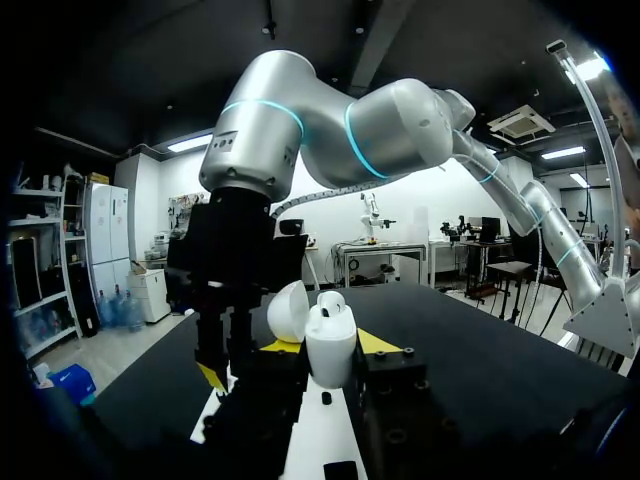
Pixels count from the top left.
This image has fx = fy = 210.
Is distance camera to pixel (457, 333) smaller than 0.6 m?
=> Yes.
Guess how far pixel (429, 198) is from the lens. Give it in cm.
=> Around 322.6 cm.
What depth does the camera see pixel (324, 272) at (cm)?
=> Around 312.3 cm.
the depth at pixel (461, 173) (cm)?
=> Around 328.6 cm.
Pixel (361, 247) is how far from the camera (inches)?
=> Around 90.0 in.
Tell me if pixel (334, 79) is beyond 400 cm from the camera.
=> No.
